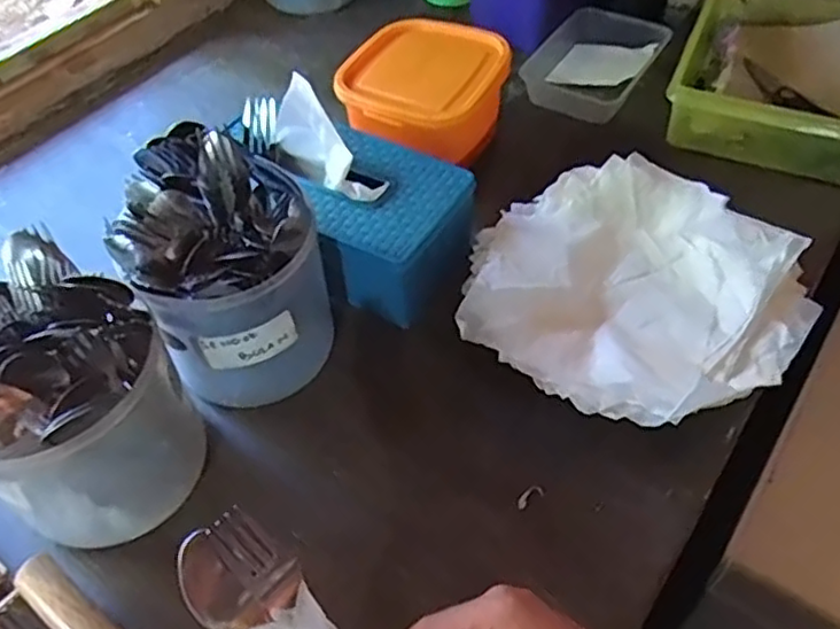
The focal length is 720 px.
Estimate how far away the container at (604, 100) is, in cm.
81.4
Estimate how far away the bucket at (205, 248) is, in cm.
52.7
